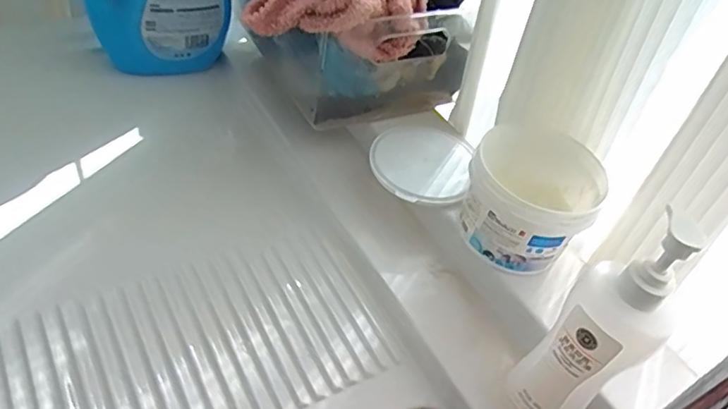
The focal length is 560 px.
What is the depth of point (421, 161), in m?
0.63
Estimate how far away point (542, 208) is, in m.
0.50
